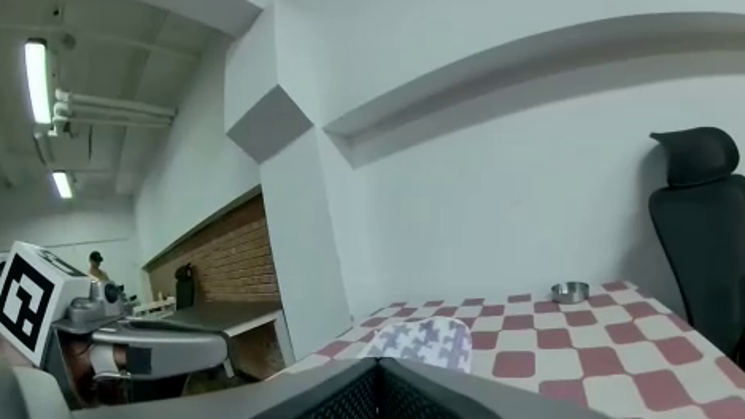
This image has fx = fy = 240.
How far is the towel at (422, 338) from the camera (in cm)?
40.3
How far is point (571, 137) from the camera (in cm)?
57.0
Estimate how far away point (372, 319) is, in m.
0.732
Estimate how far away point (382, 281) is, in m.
0.953
